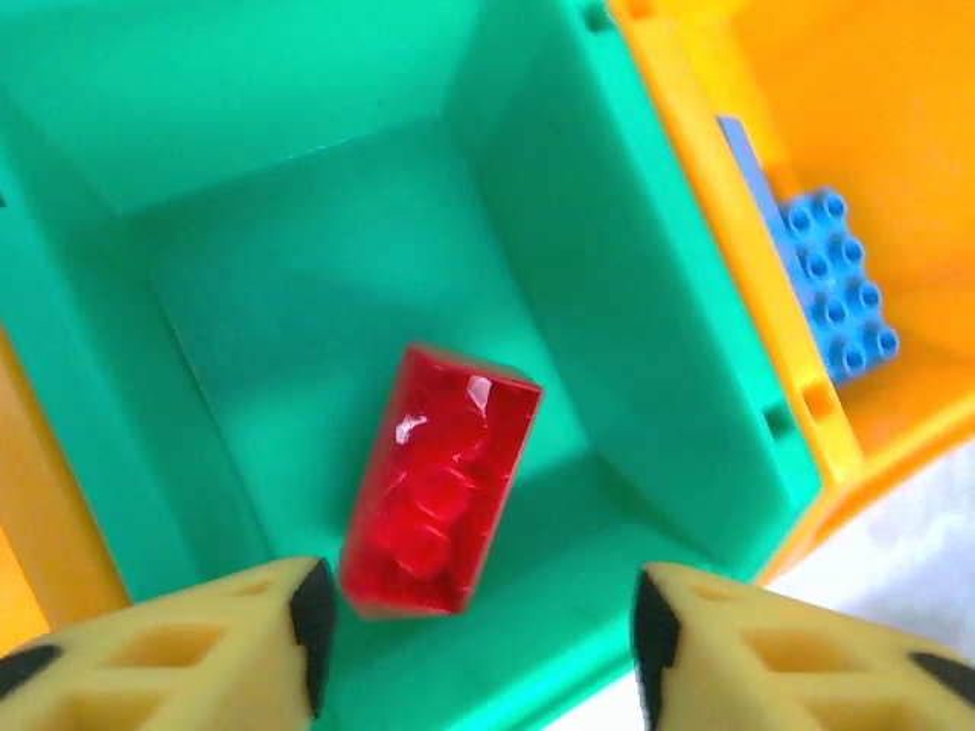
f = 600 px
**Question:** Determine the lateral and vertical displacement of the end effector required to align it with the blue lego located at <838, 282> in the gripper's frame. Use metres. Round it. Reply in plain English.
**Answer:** Move 0.12 m to the right and 0.01 m up to align with the blue lego located at <838, 282>.

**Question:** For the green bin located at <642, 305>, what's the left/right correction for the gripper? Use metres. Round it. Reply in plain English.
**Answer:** Estimate: 0.04 m to the right.

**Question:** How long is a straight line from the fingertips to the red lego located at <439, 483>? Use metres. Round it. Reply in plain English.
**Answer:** 0.05 m, roughly.

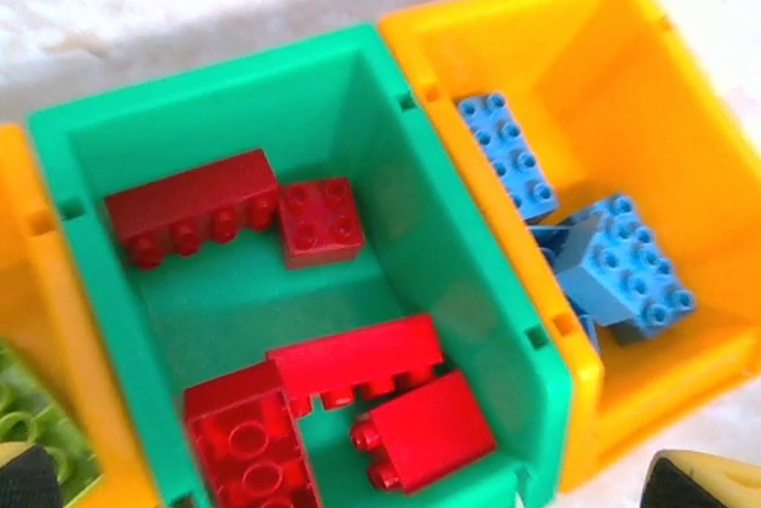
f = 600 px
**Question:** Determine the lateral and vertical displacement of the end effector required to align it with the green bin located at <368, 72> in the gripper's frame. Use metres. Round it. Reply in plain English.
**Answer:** Move 0.01 m to the right and 0.04 m up to align with the green bin located at <368, 72>.

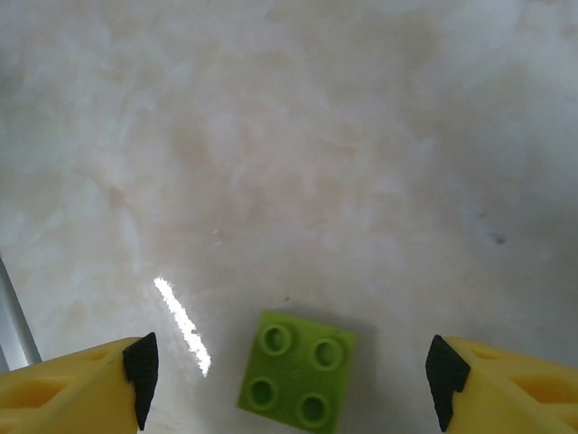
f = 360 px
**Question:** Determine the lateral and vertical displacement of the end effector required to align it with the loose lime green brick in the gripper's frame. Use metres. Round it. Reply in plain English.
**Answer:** Move 0.00 m to the right and 0.02 m down to align with the loose lime green brick.

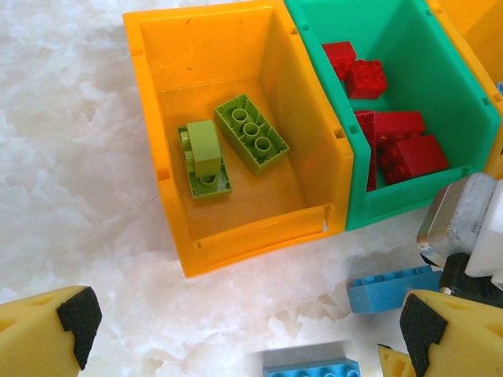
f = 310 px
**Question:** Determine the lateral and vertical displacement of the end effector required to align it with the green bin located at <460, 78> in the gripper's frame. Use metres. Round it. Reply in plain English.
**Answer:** Move 0.16 m to the right and 0.05 m up to align with the green bin located at <460, 78>.

